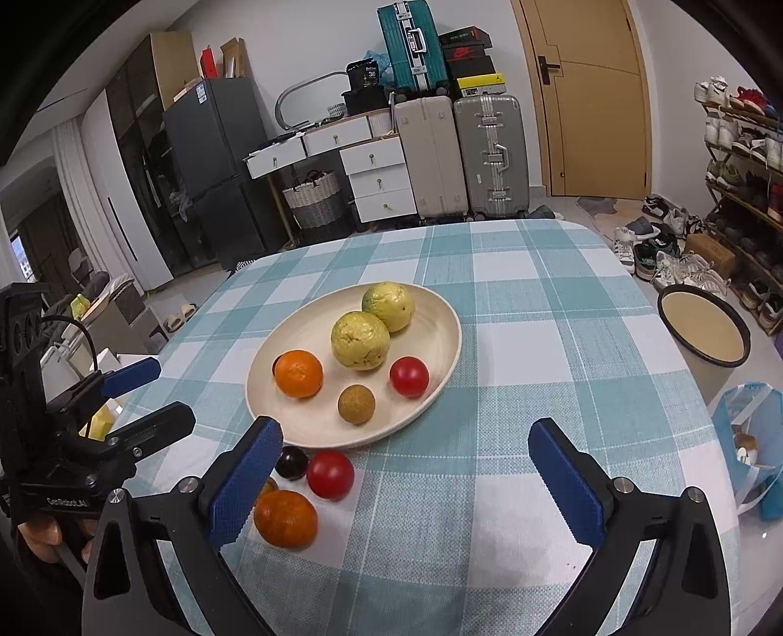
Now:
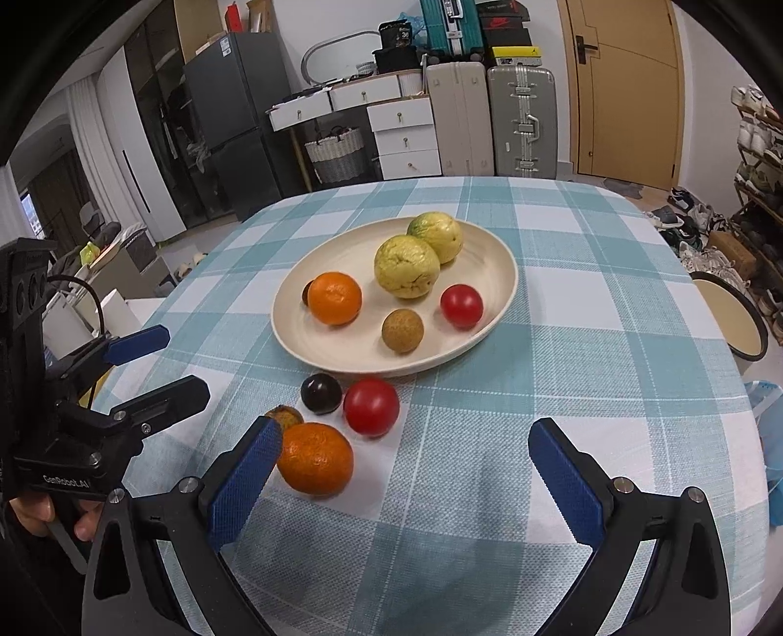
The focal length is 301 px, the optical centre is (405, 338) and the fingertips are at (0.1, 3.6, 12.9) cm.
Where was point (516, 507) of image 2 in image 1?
[457, 557]
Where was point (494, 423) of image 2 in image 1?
[438, 484]
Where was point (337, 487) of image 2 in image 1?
[303, 543]
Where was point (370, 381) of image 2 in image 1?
[328, 453]
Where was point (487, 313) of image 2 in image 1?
[434, 380]
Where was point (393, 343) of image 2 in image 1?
[347, 417]
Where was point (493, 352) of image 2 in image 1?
[440, 416]
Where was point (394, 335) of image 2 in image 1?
[346, 411]
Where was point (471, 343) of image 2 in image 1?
[417, 413]
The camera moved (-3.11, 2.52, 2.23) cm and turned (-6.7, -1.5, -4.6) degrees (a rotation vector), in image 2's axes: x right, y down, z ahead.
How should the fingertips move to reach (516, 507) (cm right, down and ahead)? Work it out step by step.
Same point in image 1: (457, 557)
Lens distortion: too large to triangulate
Estimated depth ≈ 12.5 cm
Right of the camera ≈ 5.5 cm
Down from the camera ≈ 8.4 cm
Offset = (right, down, depth) − fingertips = (5.5, 8.4, 12.5) − (0.1, 3.6, 12.9) = (5.4, 4.8, -0.4) cm
Between the fingers? no
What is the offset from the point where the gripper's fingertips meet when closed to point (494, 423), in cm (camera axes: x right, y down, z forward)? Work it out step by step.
Same point in image 1: (438, 484)
Lens distortion: small
With the camera's turn undone = (438, 484) rotated by (6.7, 1.5, 4.6) degrees = (434, 445)
Disparity in x = 434 − 494 = -60 px
Pixels from centre = 434 − 405 = 29 px
Depth = (focal length × move right − pixels from centre × move ahead) / disparity = (301 × (-3.11) − 29 × 2.23) / (-60) = (-936.11 − 64.67) / (-60) = -1000.78 / (-60) = 16.7 cm
Right of the camera ≈ 5.2 cm
Down from the camera ≈ 5.0 cm
Offset = (right, down, depth) − fingertips = (5.2, 5.0, 16.7) − (0.1, 3.6, 12.9) = (5.1, 1.4, 3.8) cm
Between the fingers? no
